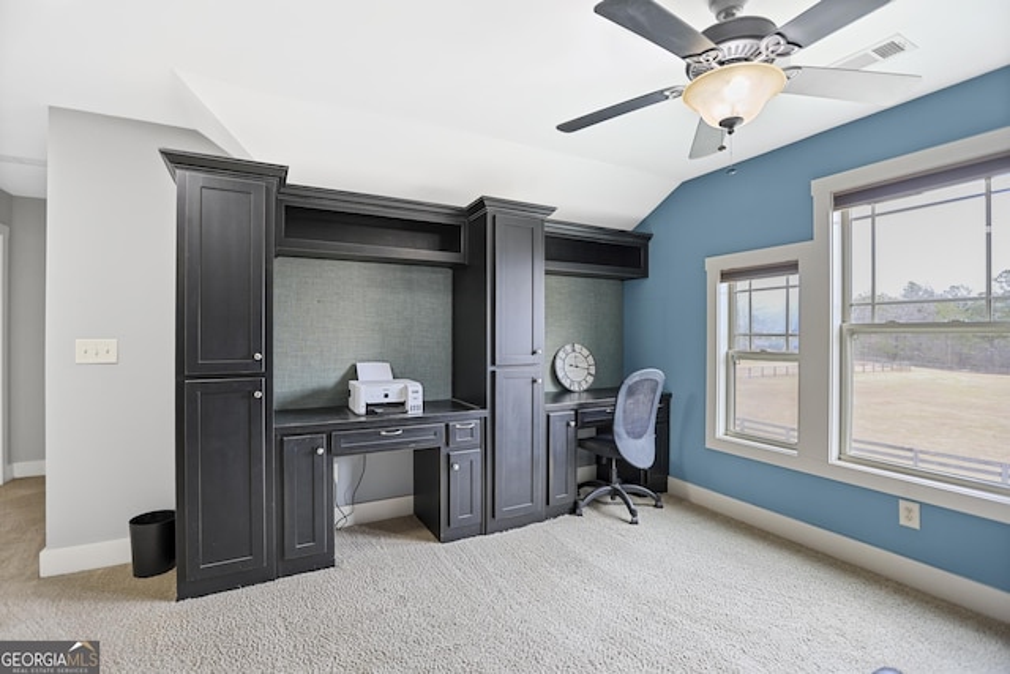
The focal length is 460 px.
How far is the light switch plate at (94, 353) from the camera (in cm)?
258.8
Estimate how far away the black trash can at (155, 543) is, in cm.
249.6
